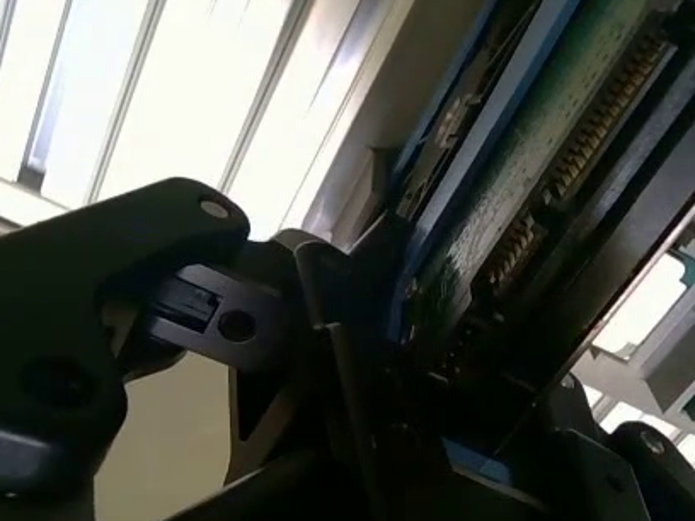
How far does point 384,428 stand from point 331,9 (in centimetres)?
16.1

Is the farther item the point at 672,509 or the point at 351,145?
the point at 351,145

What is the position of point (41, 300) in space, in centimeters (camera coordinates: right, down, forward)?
(-3.6, 0.5, 8.1)

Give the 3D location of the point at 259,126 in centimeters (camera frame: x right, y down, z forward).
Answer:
(-2.9, -4.5, 23.2)

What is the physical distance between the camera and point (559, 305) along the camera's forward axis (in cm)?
10.2

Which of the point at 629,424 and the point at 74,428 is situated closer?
the point at 74,428

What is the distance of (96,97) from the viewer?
0.233 m

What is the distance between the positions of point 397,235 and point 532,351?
48 millimetres

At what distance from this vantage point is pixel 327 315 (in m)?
0.109

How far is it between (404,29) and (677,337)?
5.97 inches

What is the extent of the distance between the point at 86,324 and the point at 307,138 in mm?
160

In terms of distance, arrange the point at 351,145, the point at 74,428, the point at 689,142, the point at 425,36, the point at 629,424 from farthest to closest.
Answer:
the point at 351,145 > the point at 425,36 > the point at 629,424 > the point at 689,142 > the point at 74,428

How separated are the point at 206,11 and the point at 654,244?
6.55 inches

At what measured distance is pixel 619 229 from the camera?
96 mm

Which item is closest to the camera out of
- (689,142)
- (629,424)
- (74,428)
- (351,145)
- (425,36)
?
(74,428)

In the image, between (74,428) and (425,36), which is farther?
(425,36)

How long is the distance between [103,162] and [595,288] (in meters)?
0.193

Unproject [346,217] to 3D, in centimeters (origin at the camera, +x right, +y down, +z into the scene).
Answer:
(0.0, -1.4, 22.6)

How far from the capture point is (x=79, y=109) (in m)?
0.236

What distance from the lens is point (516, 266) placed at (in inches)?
4.09

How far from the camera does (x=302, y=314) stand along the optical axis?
0.109 metres

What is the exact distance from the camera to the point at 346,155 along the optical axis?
227mm

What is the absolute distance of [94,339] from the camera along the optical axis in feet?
0.260
